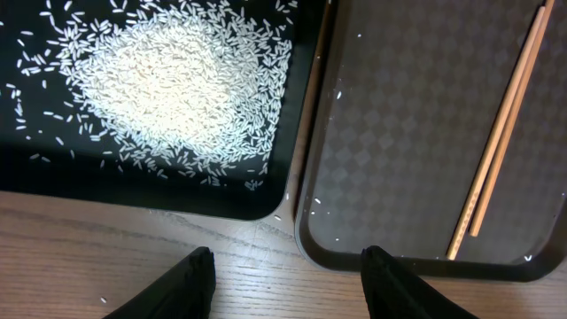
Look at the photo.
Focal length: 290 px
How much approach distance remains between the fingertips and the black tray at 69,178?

112 mm.

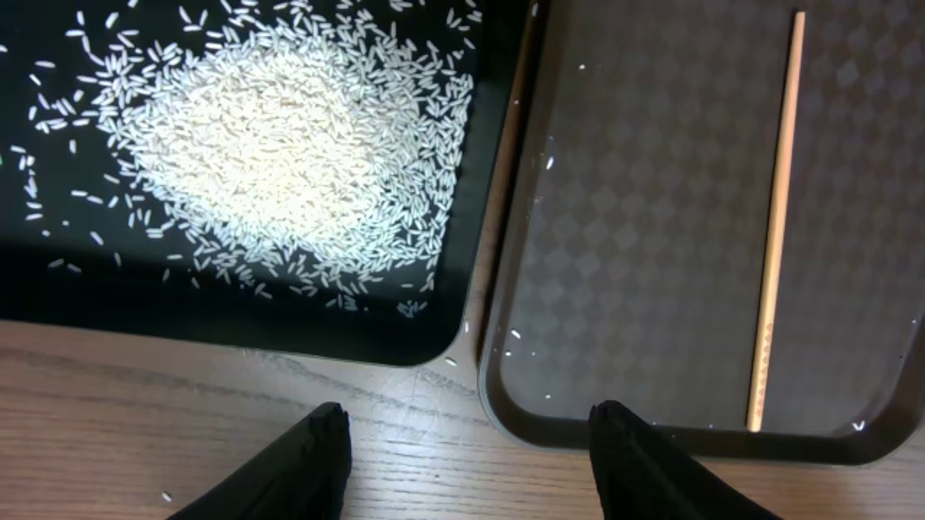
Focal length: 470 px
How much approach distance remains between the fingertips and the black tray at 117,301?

110 mm.

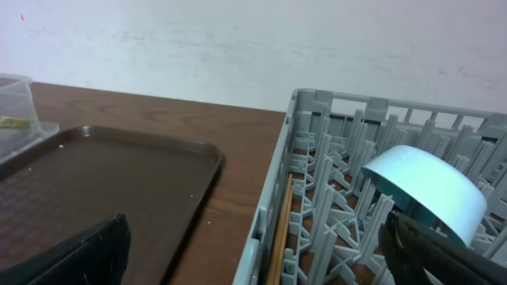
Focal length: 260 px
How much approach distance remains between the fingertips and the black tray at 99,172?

253 mm.

